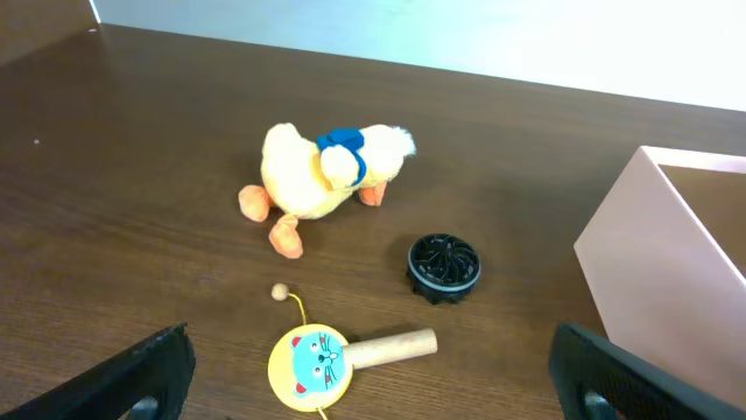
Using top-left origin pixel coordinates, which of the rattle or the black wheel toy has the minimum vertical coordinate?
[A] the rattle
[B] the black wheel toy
B
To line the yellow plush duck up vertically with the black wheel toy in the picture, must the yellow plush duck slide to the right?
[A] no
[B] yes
B
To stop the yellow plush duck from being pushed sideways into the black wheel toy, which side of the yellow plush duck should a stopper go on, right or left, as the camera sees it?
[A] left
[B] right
B
